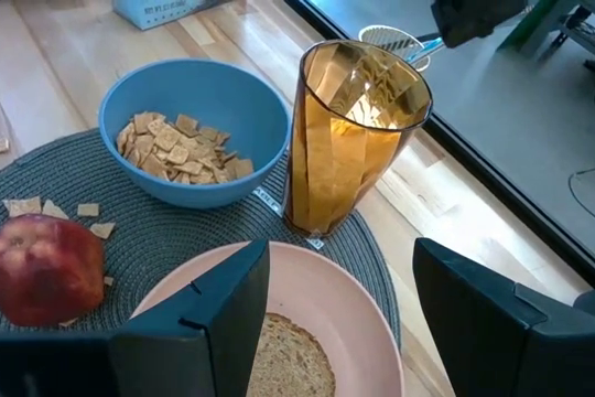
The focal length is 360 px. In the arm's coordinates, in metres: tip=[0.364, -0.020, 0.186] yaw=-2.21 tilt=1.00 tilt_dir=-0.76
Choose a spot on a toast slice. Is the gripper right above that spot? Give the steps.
Toast slice: at (292, 373)
Going straight down, the gripper lands at: (284, 375)
Offset right in the picture ≈ 0.006 m
Offset up in the picture ≈ 0.002 m
Picture right, in the arm's axes = (cos(yaw), sin(yaw)) = (cos(-2.21), sin(-2.21)) = (-0.597, -0.803)
Picture up, in the arm's axes = (-sin(yaw), cos(yaw)) = (0.803, -0.597)
Move = offset right · picture right + offset up · picture up = 0.006 · (-0.597, -0.803) + 0.002 · (0.803, -0.597) = (-0.002, -0.006) m
Goal = tip + move = (0.364, -0.020) + (-0.002, -0.006) = (0.362, -0.026) m
Length of the move = √((-0.002)² + (-0.006)²) = 0.006 m
Lined up (within 0.02 m)? 0.006 < 0.02, so yes
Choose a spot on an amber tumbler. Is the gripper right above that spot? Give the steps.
Amber tumbler: at (364, 94)
Going straight down, the gripper lands at: (284, 375)
Offset right in the picture ≈ 0.037 m
Offset up in the picture ≈ 0.172 m
Picture right, in the arm's axes = (cos(yaw), sin(yaw)) = (cos(-2.21), sin(-2.21)) = (-0.597, -0.803)
Picture up, in the arm's axes = (-sin(yaw), cos(yaw)) = (0.803, -0.597)
Move = offset right · picture right + offset up · picture up = 0.037 · (-0.597, -0.803) + 0.172 · (0.803, -0.597) = (0.116, -0.132) m
Goal = tip + move = (0.364, -0.020) + (0.116, -0.132) = (0.480, -0.152) m
Length of the move = √(0.116² + (-0.132)²) = 0.176 m
Lined up (within 0.02 m)? 0.176 ≥ 0.02, so no
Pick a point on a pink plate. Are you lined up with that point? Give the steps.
Pink plate: at (320, 297)
Going straight down, the gripper lands at: (284, 375)
Offset right in the picture ≈ 0.026 m
Offset up in the picture ≈ 0.060 m
Picture right, in the arm's axes = (cos(yaw), sin(yaw)) = (cos(-2.21), sin(-2.21)) = (-0.597, -0.803)
Picture up, in the arm's axes = (-sin(yaw), cos(yaw)) = (0.803, -0.597)
Move = offset right · picture right + offset up · picture up = 0.026 · (-0.597, -0.803) + 0.060 · (0.803, -0.597) = (0.033, -0.057) m
Goal = tip + move = (0.364, -0.020) + (0.033, -0.057) = (0.397, -0.077) m
Length of the move = √(0.033² + (-0.057)²) = 0.066 m
Lined up (within 0.02 m)? 0.066 ≥ 0.02, so no
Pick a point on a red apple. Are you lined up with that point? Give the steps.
Red apple: at (40, 257)
Going straight down, the gripper lands at: (284, 375)
Offset right in the picture ≈ -0.149 m
Offset up in the picture ≈ 0.041 m
Picture right, in the arm's axes = (cos(yaw), sin(yaw)) = (cos(-2.21), sin(-2.21)) = (-0.597, -0.803)
Picture up, in the arm's axes = (-sin(yaw), cos(yaw)) = (0.803, -0.597)
Move = offset right · picture right + offset up · picture up = -0.149 · (-0.597, -0.803) + 0.041 · (0.803, -0.597) = (0.122, 0.095) m
Goal = tip + move = (0.364, -0.020) + (0.122, 0.095) = (0.486, 0.075) m
Length of the move = √(0.122² + 0.095²) = 0.155 m
Lined up (within 0.02 m)? 0.155 ≥ 0.02, so no
